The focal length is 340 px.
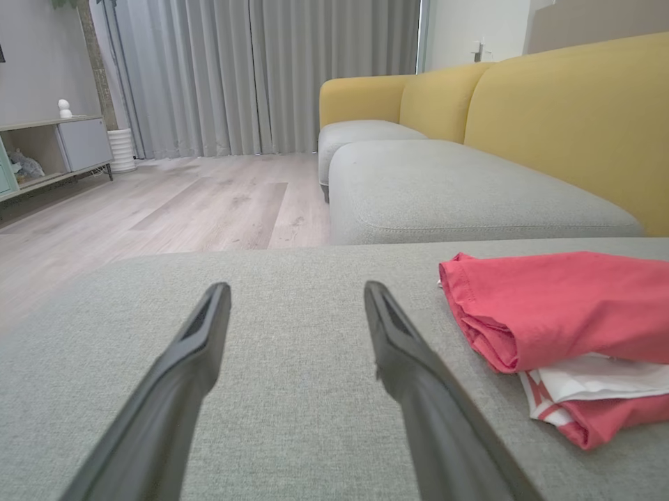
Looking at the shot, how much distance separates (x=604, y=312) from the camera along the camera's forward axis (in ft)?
0.72

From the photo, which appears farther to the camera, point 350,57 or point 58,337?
point 350,57

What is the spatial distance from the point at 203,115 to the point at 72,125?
143.4cm

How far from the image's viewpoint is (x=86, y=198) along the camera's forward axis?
205.7 cm

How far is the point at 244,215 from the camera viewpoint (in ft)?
5.66

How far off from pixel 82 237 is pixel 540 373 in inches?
71.01

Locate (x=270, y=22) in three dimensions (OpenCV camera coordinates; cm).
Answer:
(-57.8, -207.0, 307.4)

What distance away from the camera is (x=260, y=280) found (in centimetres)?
35.6

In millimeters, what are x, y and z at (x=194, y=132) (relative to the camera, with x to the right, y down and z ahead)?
(-1435, -1219, 3394)

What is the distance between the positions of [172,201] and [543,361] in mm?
2122

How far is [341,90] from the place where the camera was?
8.657 feet

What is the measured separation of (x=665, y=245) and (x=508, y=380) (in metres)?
0.41

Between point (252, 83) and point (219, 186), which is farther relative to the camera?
point (252, 83)

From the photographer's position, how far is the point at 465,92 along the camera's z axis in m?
1.58

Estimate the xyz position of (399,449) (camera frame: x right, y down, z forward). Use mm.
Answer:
(35, 108, 183)

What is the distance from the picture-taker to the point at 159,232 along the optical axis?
1.50m

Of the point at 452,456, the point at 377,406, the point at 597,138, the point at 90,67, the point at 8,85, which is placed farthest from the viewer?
the point at 90,67

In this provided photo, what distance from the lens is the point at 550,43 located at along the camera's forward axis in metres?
1.49

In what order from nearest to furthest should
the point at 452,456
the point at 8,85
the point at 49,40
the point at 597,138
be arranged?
the point at 452,456
the point at 597,138
the point at 8,85
the point at 49,40

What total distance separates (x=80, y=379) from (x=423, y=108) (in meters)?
2.19

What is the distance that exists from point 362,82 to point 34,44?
2.34 m

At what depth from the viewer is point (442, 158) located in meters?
1.02
